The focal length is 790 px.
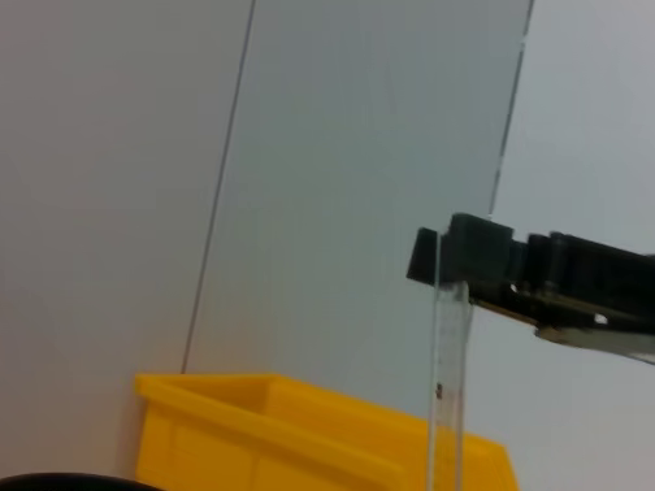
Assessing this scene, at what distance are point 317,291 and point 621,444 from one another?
0.348m

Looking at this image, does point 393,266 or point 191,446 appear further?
point 393,266

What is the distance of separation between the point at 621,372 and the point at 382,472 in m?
0.456

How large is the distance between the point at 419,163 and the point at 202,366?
0.956ft

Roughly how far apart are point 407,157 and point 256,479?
1.158ft

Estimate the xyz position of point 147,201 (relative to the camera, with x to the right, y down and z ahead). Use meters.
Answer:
(-0.107, -0.026, 0.468)

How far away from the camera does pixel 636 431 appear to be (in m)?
0.746

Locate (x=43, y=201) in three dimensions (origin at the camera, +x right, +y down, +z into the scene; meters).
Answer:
(-0.148, -0.023, 0.413)

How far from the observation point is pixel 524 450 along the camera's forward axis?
31.36 inches

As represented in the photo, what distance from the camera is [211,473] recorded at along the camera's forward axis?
0.442 metres

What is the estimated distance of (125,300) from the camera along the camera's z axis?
46.6cm

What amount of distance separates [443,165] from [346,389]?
0.231m

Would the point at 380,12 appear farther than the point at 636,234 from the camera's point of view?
No

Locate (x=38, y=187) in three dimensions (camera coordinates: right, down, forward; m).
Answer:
(-0.149, -0.030, 0.410)

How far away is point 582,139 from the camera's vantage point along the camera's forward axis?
0.802 meters

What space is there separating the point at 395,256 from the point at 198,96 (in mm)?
277

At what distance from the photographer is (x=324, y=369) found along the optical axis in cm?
64.3

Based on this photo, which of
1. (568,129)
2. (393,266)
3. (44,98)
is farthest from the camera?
(568,129)

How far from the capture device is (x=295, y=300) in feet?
1.962

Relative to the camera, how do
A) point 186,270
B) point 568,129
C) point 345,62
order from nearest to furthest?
1. point 186,270
2. point 345,62
3. point 568,129

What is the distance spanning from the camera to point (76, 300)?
0.439 metres

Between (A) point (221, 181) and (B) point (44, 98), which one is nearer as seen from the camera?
(B) point (44, 98)

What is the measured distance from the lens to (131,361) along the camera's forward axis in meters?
0.477
